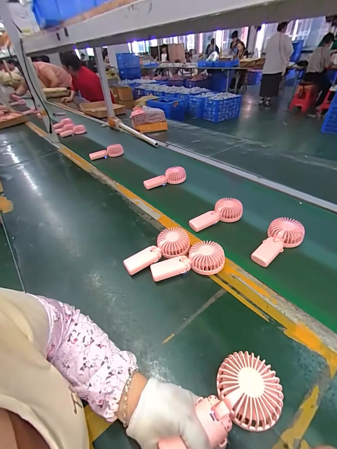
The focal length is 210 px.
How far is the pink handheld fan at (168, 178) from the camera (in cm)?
87.3
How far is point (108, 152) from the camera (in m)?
1.096
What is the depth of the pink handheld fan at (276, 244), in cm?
56.2
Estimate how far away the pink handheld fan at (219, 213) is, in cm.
67.5
